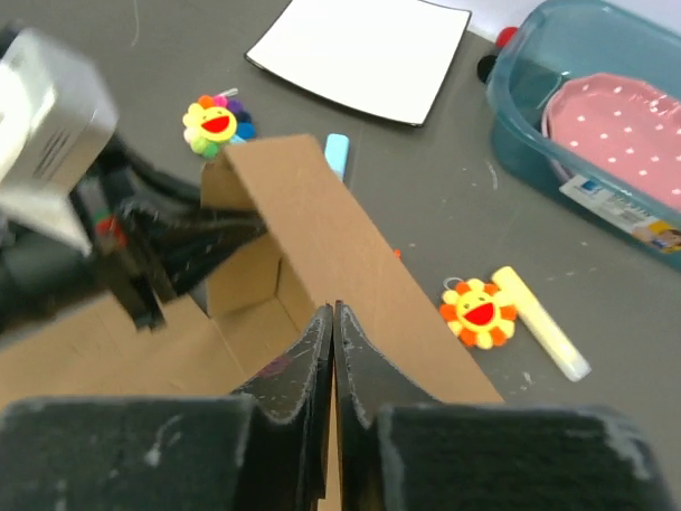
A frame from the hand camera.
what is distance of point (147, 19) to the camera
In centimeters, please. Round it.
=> The distance from the camera to point (147, 19) is 52 cm.
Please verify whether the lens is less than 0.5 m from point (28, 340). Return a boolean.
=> True
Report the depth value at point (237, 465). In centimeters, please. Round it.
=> Point (237, 465) sits 3 cm from the camera.
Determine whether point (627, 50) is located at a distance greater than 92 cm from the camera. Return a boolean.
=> False
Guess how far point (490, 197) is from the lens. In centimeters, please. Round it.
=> In camera coordinates, point (490, 197) has a depth of 47 cm.
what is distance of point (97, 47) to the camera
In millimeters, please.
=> Point (97, 47) sits 496 mm from the camera.
